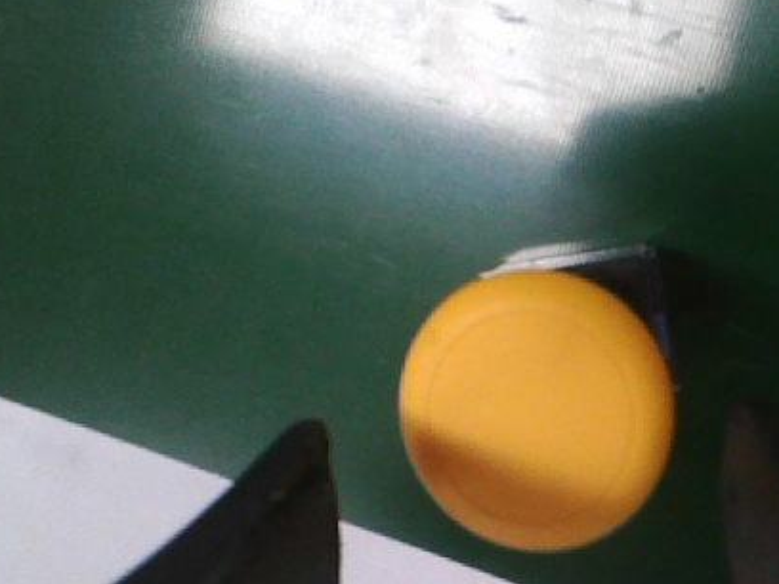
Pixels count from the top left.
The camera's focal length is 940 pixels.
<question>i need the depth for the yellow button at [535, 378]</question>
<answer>From where the picture was taken, the yellow button at [535, 378] is about 0.117 m away.</answer>
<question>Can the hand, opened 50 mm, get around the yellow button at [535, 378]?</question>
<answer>yes</answer>
